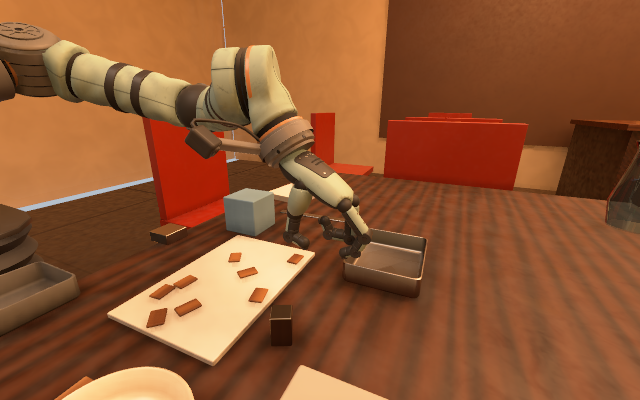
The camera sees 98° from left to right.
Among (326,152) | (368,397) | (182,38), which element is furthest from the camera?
(182,38)

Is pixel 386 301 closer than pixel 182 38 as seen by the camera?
Yes

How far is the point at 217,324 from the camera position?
1.135 feet

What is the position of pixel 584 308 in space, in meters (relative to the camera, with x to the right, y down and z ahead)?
(0.373, 0.153, 0.394)

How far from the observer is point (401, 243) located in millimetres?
545

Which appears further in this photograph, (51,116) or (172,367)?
(51,116)

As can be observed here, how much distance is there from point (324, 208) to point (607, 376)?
0.584 meters

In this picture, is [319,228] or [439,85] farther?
[439,85]

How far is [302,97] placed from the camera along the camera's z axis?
4910 mm

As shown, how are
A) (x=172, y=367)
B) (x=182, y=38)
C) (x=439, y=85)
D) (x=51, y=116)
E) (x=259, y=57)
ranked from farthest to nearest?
(x=182, y=38) > (x=439, y=85) > (x=51, y=116) > (x=172, y=367) > (x=259, y=57)

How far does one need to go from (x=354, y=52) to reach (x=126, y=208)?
149.58 inches

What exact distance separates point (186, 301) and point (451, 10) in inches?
183.03

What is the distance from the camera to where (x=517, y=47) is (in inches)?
138.93

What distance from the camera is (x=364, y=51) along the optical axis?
4.295 m

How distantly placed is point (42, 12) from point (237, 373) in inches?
175.96

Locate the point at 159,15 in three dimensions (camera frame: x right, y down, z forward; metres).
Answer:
(-2.361, -2.714, 4.107)

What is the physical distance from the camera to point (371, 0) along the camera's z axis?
159.95 inches

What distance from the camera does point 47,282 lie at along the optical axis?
0.433 metres

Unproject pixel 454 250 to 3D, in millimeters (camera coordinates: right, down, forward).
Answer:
(266, 100, 552)

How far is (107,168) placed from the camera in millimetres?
3743

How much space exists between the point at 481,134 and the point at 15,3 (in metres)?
4.368

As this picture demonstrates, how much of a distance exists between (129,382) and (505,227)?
742mm

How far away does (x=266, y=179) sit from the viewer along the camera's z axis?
168.58 inches
